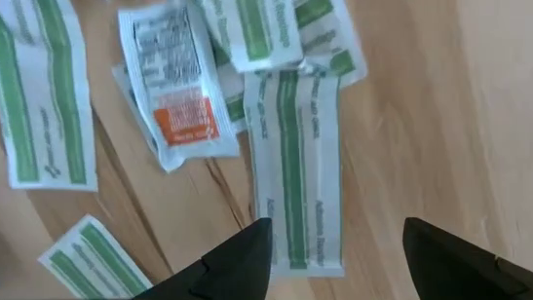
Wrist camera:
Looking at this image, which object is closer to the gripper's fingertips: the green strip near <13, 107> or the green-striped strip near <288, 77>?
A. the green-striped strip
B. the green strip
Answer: A
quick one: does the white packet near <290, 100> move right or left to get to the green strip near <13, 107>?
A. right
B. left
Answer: B
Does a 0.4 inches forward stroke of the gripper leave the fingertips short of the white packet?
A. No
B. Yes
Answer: B
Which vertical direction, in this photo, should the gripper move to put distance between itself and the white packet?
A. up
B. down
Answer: B
